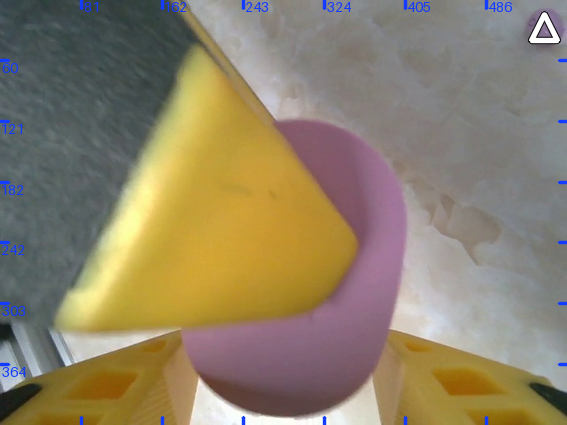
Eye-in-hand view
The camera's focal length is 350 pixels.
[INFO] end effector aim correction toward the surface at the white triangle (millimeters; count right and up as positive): (154, 84)
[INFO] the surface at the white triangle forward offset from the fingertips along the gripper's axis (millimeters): 163
